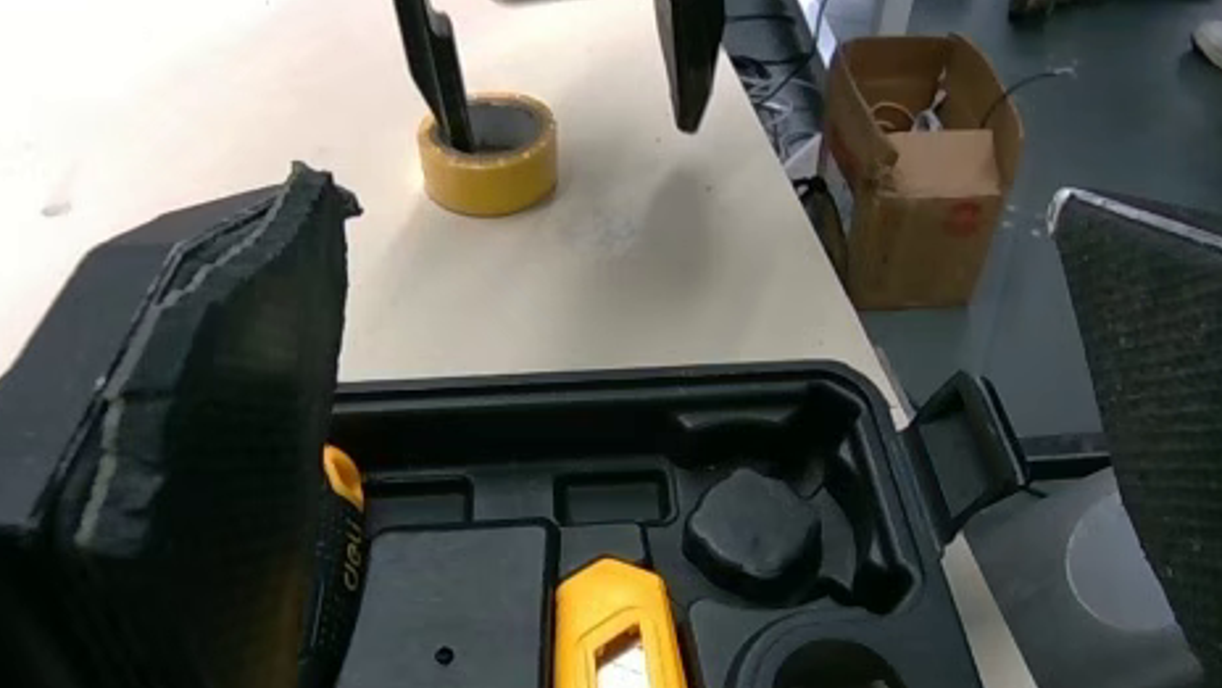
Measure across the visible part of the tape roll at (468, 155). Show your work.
Actual size ≈ 4.9 cm
Endpoints: (420, 155), (557, 155)
Size in pixels = 557 - 420 = 137 px
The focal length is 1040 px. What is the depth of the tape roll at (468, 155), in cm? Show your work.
Depth = focal length * actual size / size in pixels = 1040 * 4.9 / 137 = 37.2 cm
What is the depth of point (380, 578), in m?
0.233
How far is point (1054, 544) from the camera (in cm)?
42.1
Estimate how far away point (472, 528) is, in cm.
24.2
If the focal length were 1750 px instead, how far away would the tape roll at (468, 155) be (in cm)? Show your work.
Depth = focal length * actual size / size in pixels = 1750 * 4.9 / 137 = 62.6 cm
